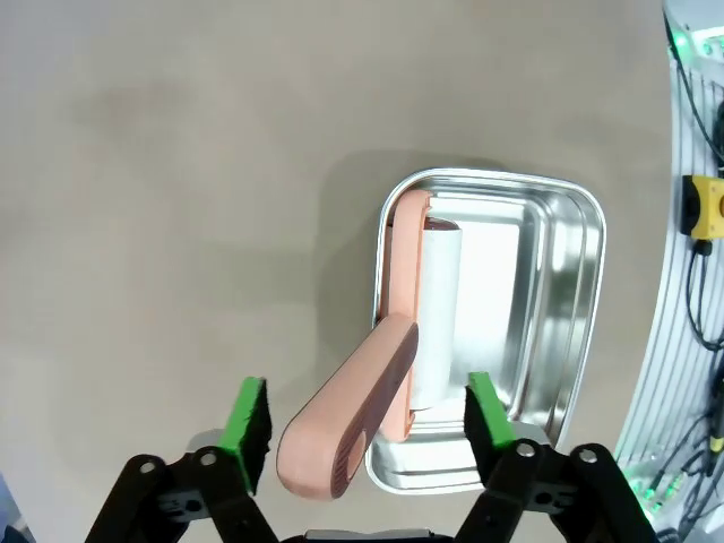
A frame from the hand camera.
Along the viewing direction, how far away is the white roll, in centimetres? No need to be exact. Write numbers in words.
Nineteen centimetres

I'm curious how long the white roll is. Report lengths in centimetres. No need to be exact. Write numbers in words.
Ten centimetres

